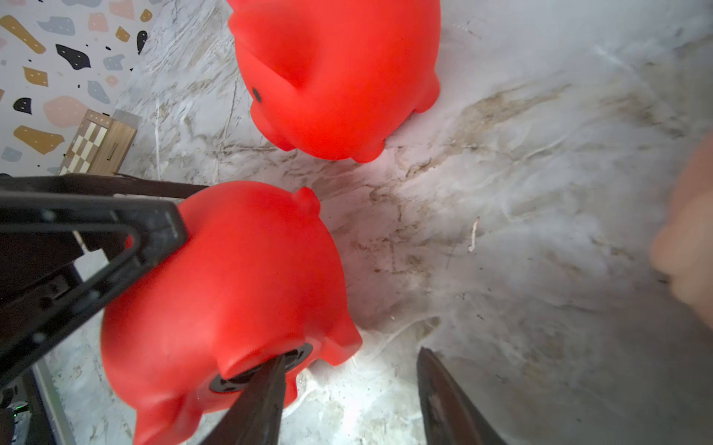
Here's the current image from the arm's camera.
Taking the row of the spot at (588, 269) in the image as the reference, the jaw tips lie below it.
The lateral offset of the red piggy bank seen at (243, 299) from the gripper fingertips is 3.9 centimetres left.
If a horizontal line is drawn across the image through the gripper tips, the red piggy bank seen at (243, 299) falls above it.
